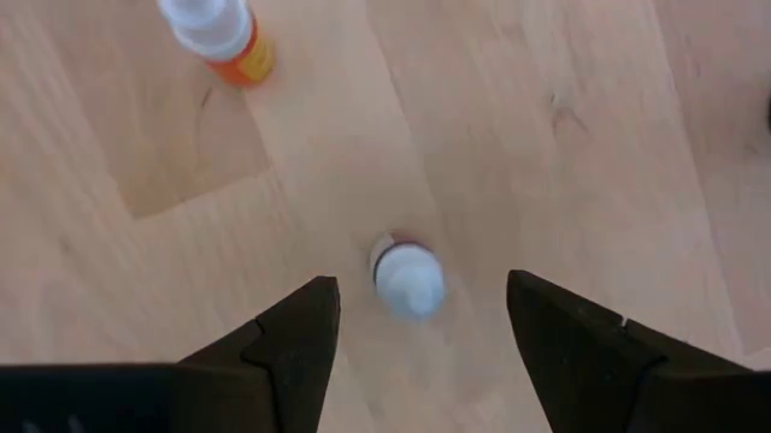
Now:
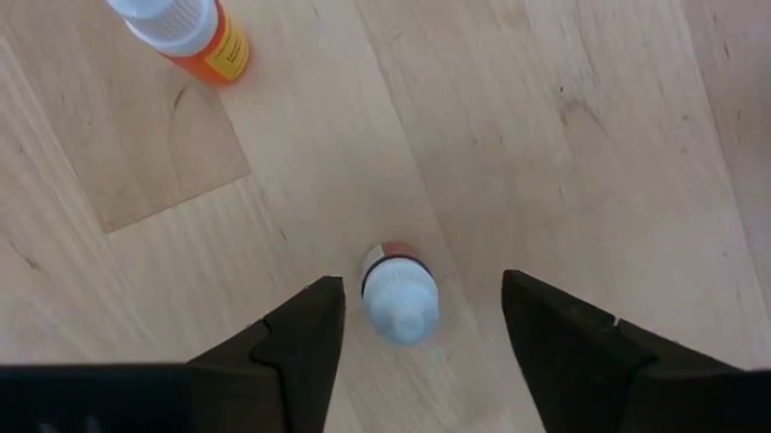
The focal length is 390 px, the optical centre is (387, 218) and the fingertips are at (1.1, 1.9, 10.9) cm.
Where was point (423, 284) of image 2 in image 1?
[430, 267]
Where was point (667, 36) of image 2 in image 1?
[646, 55]
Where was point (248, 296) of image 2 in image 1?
[264, 282]
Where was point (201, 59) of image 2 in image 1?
[235, 65]
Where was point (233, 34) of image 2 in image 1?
[262, 41]
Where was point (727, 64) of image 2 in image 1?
[697, 80]
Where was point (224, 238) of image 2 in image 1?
[245, 226]
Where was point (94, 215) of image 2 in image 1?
[124, 203]
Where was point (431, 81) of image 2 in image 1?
[436, 86]
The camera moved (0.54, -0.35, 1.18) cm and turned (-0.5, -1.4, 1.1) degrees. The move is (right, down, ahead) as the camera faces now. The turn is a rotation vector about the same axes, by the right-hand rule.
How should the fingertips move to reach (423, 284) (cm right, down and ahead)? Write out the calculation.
In image 1: (430, 267)
Lens distortion: small
With the camera's turn undone = (430, 267) rotated by (0.5, 1.4, -1.1) degrees = (441, 263)
Disparity in y = 263 - 284 = -21 px
Pixels from centre = 263 - 218 = 45 px
Depth = (focal length * move down - pixels from centre * move ahead) / disparity = (390 * (-0.35) - 45 * 1.18) / (-21) = (-136.5 - 53.1) / (-21) = -189.6 / (-21) = 9.0 cm
Right of the camera = (x - centre x) * depth / focal length = (423 - 387) * 9.0 / 390 = 0.8 cm
Down from the camera = (y - centre y) * depth / focal length = (284 - 218) * 9.0 / 390 = 1.5 cm
From the fingertips = (right, down, depth) - fingertips = (0.8, 1.5, 9.0) - (1.1, 1.9, 10.9) = (-0.3, -0.4, -1.9) cm
Would closing now pinch that exact spot? yes
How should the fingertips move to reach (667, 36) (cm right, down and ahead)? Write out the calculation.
In image 1: (646, 55)
Lens distortion: small
With the camera's turn undone = (646, 55) rotated by (0.5, 1.4, -1.1) degrees = (658, 43)
Disparity in x = 658 - 667 = -9 px, too small to triangulate
Depth by eye ~ 11.8 cm
Right of the camera ~ 8.6 cm
Down from the camera ~ -5.6 cm
From the fingertips = (right, down, depth) - fingertips = (8.6, -5.6, 11.8) - (1.1, 1.9, 10.9) = (7.5, -7.5, 0.9) cm
Would closing now pinch that exact spot? no
